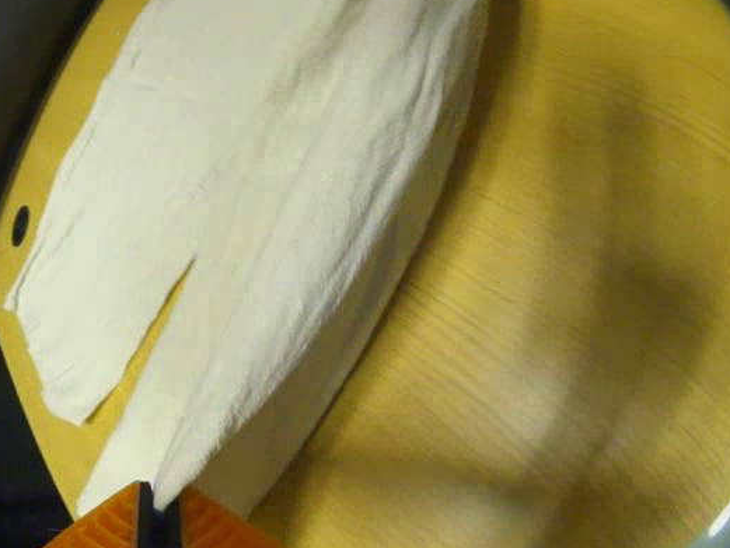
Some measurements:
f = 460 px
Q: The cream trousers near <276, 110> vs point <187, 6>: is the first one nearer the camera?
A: Yes.
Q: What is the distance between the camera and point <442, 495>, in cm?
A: 17.1
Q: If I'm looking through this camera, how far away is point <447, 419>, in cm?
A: 18.0
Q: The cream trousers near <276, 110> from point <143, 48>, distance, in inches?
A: 8.1
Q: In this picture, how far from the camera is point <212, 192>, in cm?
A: 26.1
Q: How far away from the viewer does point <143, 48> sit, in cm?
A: 32.9
